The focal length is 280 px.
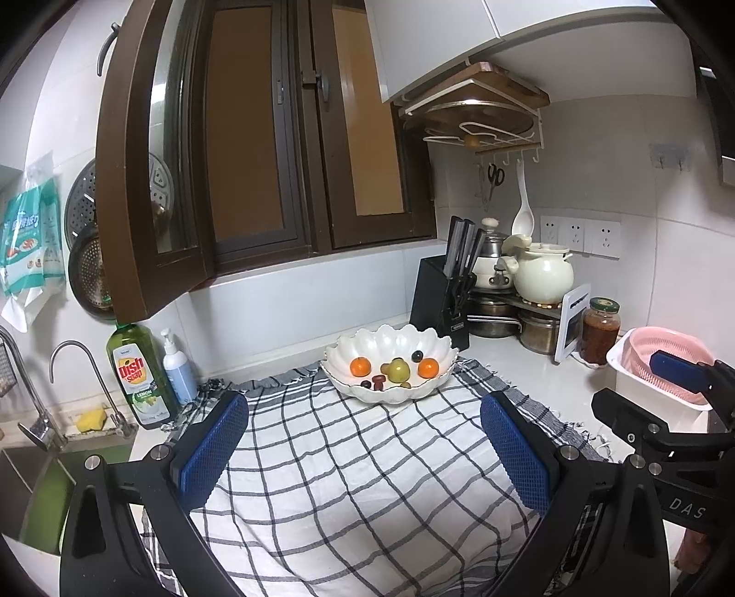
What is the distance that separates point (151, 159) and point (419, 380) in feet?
2.424

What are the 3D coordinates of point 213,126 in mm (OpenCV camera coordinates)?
(-413, -508, 569)

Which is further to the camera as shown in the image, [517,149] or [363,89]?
[363,89]

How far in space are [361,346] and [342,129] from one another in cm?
57.8

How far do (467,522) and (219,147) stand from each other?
0.932 meters

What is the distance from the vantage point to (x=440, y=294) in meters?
0.614

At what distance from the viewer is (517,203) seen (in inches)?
24.59

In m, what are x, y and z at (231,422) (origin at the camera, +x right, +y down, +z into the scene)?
(-0.050, 0.042, 0.093)

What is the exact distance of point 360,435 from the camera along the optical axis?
0.438 m

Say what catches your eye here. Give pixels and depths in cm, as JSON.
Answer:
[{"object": "white scalloped bowl", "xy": [349, 354], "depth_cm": 65.0}, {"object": "green fruit", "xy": [398, 370], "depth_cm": 55.3}, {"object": "dark grape", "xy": [417, 355], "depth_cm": 63.2}, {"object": "checked cloth", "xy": [349, 482], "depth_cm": 34.2}]

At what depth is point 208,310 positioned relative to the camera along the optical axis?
0.561 metres

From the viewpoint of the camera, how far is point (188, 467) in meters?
0.061

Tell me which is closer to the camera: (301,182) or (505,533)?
(505,533)

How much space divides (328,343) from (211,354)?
29.0cm

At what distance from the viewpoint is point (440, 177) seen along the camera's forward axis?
773mm

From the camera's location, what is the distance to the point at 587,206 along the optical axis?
51.3cm

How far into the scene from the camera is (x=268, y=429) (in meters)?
0.465

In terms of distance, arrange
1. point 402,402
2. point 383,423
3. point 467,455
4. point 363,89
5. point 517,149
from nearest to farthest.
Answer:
point 467,455 < point 383,423 < point 402,402 < point 517,149 < point 363,89
